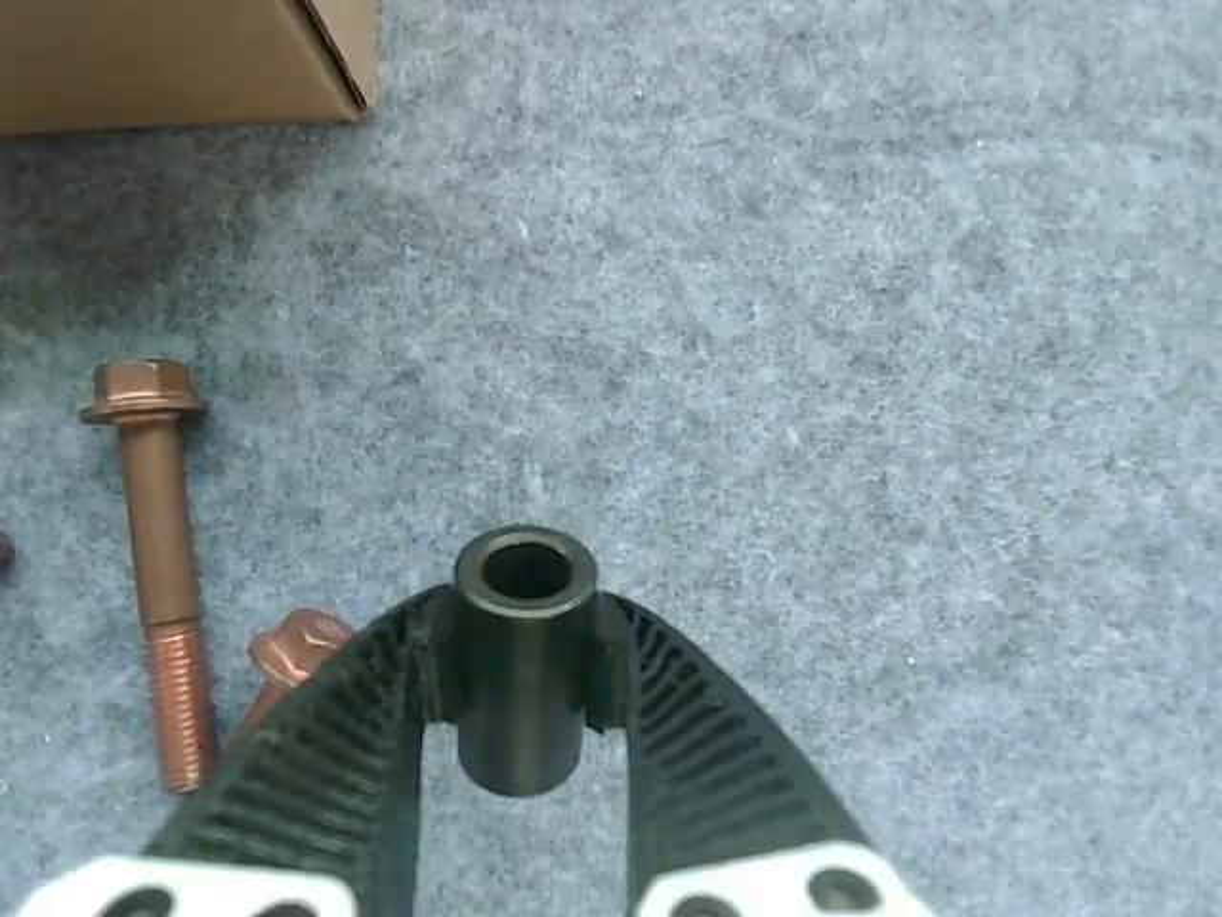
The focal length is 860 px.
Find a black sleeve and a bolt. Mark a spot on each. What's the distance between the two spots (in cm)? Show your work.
Black sleeve: at (520, 669), depth ≈ 11.1 cm
Bolt: at (153, 554), depth ≈ 14.8 cm
Difference in the image plane ≈ 6.8 cm
Depth difference = 14.8 − 11.1 = 3.7 cm
Distance = √(difference in the image plane² + depth difference²) = √(6.8² + 3.7²) = 7.7 cm
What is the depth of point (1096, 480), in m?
0.154
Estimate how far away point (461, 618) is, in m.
0.111
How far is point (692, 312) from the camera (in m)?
0.158
